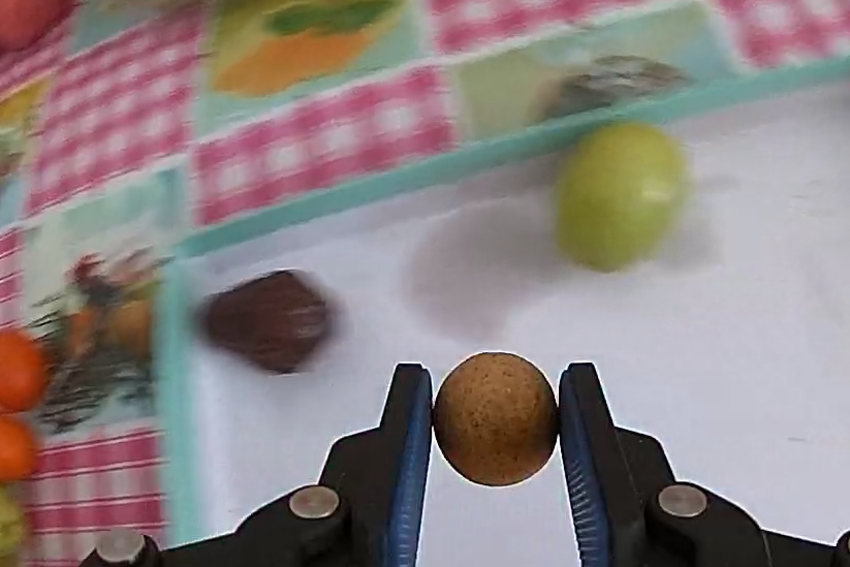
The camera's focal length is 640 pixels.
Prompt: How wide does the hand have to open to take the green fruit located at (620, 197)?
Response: 3.9 cm.

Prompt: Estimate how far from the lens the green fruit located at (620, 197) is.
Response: 19.4 cm.

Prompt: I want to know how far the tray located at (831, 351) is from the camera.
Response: 19.2 cm.

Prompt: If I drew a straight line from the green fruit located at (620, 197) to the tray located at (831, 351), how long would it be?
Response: 9.3 cm.

